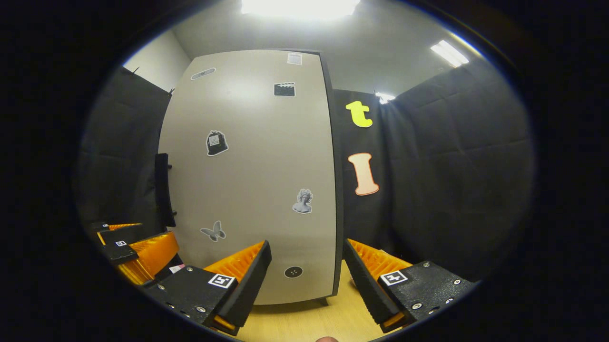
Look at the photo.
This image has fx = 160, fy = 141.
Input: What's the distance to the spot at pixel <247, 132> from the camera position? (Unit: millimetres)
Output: 228 mm.
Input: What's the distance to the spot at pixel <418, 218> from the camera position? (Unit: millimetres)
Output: 713 mm.
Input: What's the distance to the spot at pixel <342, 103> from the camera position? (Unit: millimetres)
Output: 1021 mm.
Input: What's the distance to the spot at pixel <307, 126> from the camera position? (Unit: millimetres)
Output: 269 mm.
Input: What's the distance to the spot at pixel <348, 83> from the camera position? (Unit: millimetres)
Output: 1079 mm.
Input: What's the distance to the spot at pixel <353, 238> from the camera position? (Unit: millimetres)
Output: 828 mm.
